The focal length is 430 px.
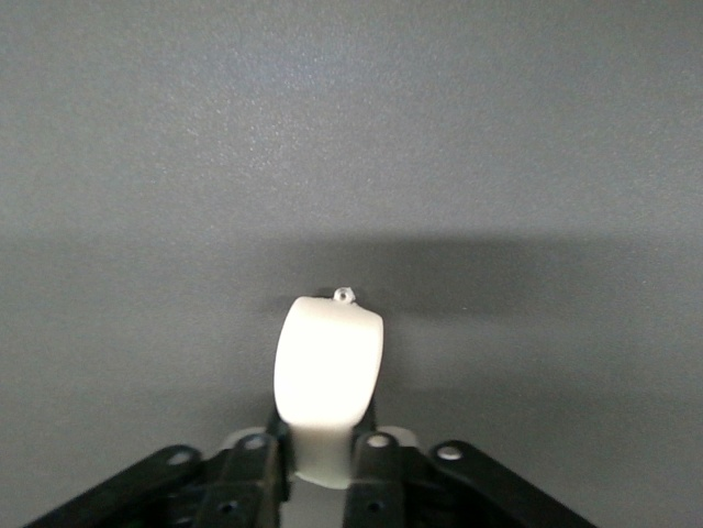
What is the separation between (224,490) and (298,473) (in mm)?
51

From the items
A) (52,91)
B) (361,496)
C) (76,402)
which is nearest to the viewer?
(361,496)

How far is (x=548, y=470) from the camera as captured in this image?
0.17 meters

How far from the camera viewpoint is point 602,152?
148 millimetres

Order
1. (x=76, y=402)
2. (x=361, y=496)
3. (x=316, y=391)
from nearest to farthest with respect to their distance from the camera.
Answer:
(x=361, y=496) → (x=316, y=391) → (x=76, y=402)

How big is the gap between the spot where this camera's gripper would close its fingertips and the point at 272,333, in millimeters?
43

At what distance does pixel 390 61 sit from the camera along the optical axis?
0.480 feet

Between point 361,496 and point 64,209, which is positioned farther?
point 64,209

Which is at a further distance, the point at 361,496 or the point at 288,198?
the point at 288,198

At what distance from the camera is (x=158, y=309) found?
0.542 feet

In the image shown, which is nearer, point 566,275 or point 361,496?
point 361,496

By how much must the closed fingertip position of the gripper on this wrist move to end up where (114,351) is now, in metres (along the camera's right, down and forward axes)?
(-0.086, -0.029, 0.005)

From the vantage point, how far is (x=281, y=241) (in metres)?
0.16

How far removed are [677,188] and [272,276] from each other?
0.15m

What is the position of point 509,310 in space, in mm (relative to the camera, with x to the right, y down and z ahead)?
(58, 16, 159)

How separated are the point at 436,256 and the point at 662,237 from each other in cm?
8.1

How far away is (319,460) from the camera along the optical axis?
0.14 meters

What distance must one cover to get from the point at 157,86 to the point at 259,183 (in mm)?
50

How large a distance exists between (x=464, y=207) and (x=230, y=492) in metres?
0.12

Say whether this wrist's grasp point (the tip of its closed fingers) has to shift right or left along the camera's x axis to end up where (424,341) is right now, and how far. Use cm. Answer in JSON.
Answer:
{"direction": "right", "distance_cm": 3.7}

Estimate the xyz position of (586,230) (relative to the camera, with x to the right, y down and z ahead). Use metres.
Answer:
(0.084, -0.014, 0.153)

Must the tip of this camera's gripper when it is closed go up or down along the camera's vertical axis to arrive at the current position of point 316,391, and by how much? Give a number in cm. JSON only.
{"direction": "up", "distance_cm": 2.4}

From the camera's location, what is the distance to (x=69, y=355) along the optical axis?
0.17 meters

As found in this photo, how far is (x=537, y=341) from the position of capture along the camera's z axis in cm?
16.1

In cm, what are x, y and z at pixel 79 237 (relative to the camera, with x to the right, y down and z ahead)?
(-10.5, -1.2, 16.2)

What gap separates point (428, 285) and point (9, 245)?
162 mm

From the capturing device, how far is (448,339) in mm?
162
